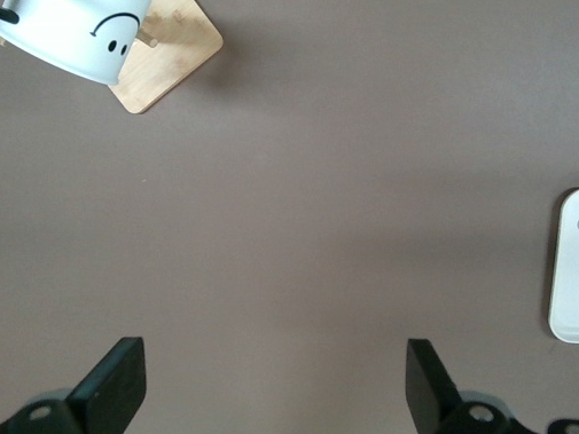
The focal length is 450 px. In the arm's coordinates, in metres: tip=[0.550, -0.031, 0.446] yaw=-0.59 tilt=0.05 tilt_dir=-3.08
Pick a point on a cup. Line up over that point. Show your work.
Cup: at (83, 30)
Where the gripper would land: (309, 201)
Gap right in the picture ≈ -0.150 m
Gap up in the picture ≈ 0.165 m
Picture right, in the arm's axes = (cos(yaw), sin(yaw)) = (cos(-0.59), sin(-0.59)) = (0.831, -0.556)
Picture up, in the arm's axes = (-sin(yaw), cos(yaw)) = (0.556, 0.831)
Move = gap right × picture right + gap up × picture up = -0.150 × (0.831, -0.556) + 0.165 × (0.556, 0.831) = (-0.033, 0.221) m
New position = tip + move = (0.550, -0.031) + (-0.033, 0.221) = (0.517, 0.190) m
Length of the move = √((-0.033)² + 0.221²) = 0.223 m
Lined up before moving (within 0.02 m)? 0.223 ≥ 0.02, so no
